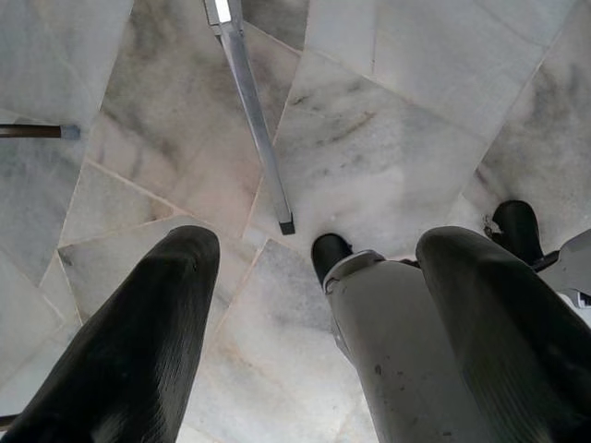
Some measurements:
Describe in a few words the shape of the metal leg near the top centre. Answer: Long, straight and narrow.
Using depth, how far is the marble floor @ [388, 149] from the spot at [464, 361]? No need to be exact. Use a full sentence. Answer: Measured point to point, the marble floor @ [388, 149] and the spot at [464, 361] are 577 mm apart.
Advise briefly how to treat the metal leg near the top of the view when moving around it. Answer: Steer around it without bumping it.
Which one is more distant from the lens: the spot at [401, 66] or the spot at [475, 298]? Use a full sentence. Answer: Comparing the spot at [475, 298] and the spot at [401, 66], the more distant object is the spot at [401, 66].
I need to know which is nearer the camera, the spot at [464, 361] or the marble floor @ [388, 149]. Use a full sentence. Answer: Between the spot at [464, 361] and the marble floor @ [388, 149], the one closer to the camera is the spot at [464, 361].
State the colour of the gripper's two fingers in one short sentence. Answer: The gripper's fingers are black.
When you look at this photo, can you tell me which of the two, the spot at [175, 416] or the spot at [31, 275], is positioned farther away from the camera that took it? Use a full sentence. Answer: Seen from the camera, of the spot at [175, 416] and the spot at [31, 275] the further one is the spot at [31, 275].
